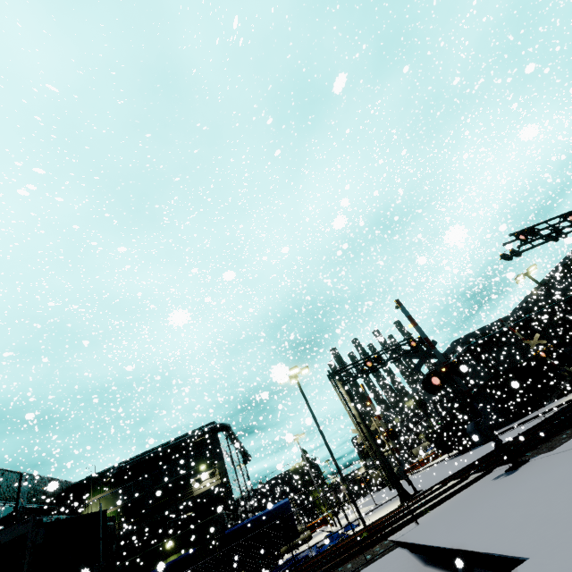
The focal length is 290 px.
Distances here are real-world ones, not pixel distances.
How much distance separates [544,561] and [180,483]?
37061 mm

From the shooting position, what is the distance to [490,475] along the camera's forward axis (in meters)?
11.0

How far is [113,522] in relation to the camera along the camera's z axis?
6961mm

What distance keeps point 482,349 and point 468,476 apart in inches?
1227

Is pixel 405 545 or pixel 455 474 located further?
pixel 455 474

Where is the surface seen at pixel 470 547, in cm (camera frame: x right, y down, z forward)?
(342, 484, 530)

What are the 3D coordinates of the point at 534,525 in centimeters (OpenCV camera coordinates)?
(407, 392, 468)

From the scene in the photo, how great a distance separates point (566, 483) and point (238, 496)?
3802cm

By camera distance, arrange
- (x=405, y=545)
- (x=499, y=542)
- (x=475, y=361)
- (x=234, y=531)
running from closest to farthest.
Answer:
1. (x=499, y=542)
2. (x=405, y=545)
3. (x=234, y=531)
4. (x=475, y=361)

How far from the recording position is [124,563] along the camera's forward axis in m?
22.0

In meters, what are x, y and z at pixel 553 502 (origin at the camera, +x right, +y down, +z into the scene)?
(4.82, 3.90, 5.15)

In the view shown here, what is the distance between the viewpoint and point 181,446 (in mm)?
33000

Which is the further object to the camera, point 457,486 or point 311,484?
point 311,484

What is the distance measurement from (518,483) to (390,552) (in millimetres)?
4482

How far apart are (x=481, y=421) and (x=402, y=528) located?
4787 mm

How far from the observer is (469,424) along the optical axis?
10.6 metres

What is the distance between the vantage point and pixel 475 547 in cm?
518

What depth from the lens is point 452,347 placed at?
38.9 meters

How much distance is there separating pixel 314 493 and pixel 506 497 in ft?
240

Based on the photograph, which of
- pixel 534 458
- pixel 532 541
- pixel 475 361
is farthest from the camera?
pixel 475 361

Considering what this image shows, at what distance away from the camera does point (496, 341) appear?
39.1m

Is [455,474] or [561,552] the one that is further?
[455,474]

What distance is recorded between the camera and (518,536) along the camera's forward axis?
15.2ft
